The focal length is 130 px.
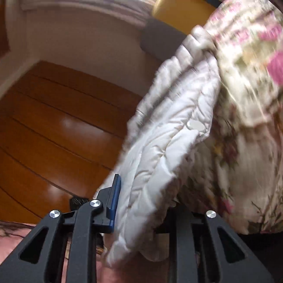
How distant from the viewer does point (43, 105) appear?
1.315 m

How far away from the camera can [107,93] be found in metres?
1.725

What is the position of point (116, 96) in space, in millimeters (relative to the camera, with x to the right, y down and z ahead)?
(-339, -623, 1756)

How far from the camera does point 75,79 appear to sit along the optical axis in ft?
5.372

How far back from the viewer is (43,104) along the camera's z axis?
131.4 cm

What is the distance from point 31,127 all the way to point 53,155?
1.571 ft

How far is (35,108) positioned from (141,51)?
145.8cm

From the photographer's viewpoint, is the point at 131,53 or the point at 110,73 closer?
the point at 131,53

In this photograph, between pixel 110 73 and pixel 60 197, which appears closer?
pixel 60 197

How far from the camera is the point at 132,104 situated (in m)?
1.792

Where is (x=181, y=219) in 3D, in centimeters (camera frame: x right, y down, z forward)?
(2.5, 4.7, 6.8)

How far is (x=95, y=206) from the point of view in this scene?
0.078 metres

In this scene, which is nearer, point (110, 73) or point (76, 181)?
point (76, 181)

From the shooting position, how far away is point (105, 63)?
5.049 feet

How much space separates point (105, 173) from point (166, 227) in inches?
51.71

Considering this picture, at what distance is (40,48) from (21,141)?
1.608 m

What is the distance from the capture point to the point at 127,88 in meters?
1.850

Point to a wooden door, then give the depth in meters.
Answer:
(43, 121), 1.244 meters
